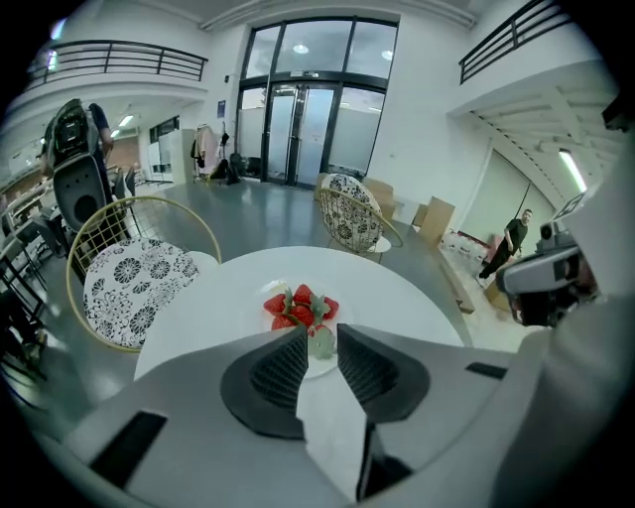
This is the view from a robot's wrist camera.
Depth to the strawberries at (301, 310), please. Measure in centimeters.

It's 18.0 centimeters away.

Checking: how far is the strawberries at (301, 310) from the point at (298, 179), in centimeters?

Straight line: 383.1 centimeters.

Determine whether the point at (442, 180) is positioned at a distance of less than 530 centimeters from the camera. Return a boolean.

True

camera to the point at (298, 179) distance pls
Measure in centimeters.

It's 346.5 centimeters away.

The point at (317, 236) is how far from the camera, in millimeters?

Its depth is about 2032 millimeters.

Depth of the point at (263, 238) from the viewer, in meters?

About 1.819 meters from the camera.

